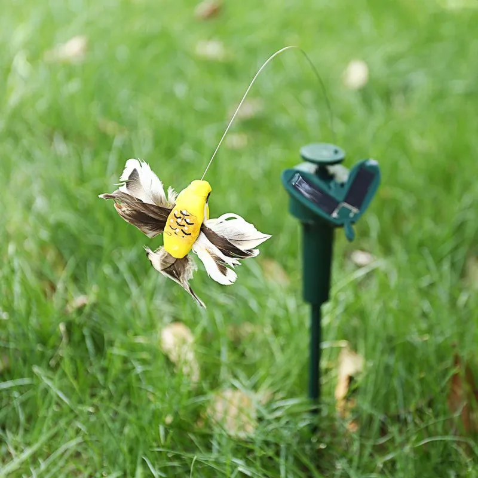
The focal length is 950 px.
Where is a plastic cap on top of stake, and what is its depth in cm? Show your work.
Location: (322, 153)
Edges: (300, 152), (345, 156)
Size in the image = √((345 − 300)² + (156 − 152)²) = 45 px
Actual size ≈ 4.2 cm
Depth = focal length × actual size / size in the image = 950 × 4.2 / 45 = 88.7 cm
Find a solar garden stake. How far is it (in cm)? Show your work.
Location: (319, 220)
Edges: (309, 395), (332, 144)
Size in the image = √((332 − 309)² + (395 − 144)²) = 252 px
Actual size ≈ 23.9 cm
Depth = focal length × actual size / size in the image = 950 × 23.9 / 252 = 90.1 cm
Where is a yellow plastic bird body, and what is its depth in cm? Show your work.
Location: (186, 218)
Edges: (172, 256), (202, 181)
Size in the image = √((202 − 172)² + (256 − 181)²) = 81 px
Actual size ≈ 6.4 cm
Depth = focal length × actual size / size in the image = 950 × 6.4 / 81 = 75.1 cm
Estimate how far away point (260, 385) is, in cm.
108.8
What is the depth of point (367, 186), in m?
0.89
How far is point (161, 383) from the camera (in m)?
1.02
